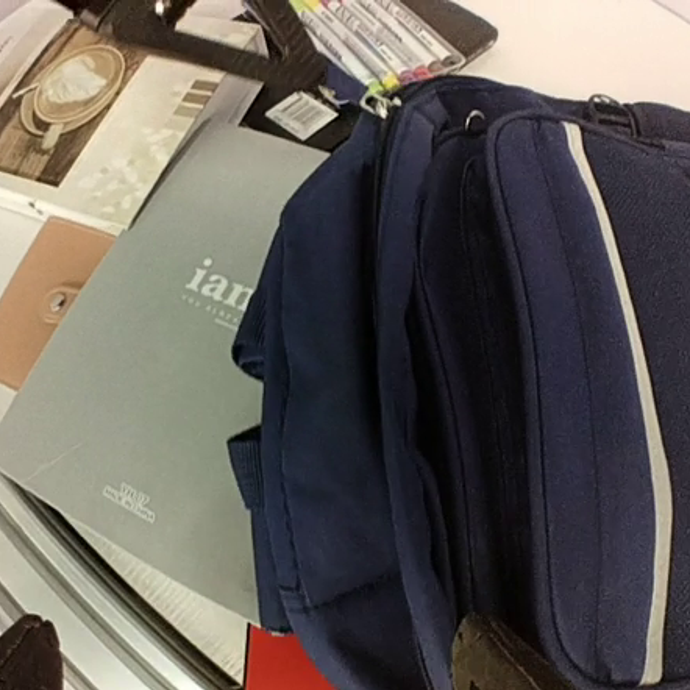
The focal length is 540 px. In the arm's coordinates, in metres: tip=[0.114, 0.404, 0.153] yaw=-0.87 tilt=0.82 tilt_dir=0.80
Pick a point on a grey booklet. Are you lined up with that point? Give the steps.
Grey booklet: pixel (145, 392)
Spot straight below the gripper: (297, 612)
Gap right in the image ≈ -0.067 m
Gap up in the image ≈ 0.089 m
Image right, in the arm's axes = (cos(yaw), sin(yaw)) = (cos(-0.87), sin(-0.87)) = (0.645, -0.764)
Image up, in the arm's axes = (-sin(yaw), cos(yaw)) = (0.764, 0.645)
Move = gap right × image right + gap up × image up = -0.067 × (0.645, -0.764) + 0.089 × (0.764, 0.645) = (0.025, 0.109) m
New position = tip + move = (0.114, 0.404) + (0.025, 0.109) = (0.139, 0.513) m
Length of the move = √(0.025² + 0.109²) = 0.112 m
Lined up (within 0.02 m)? 0.112 ≥ 0.02, so no
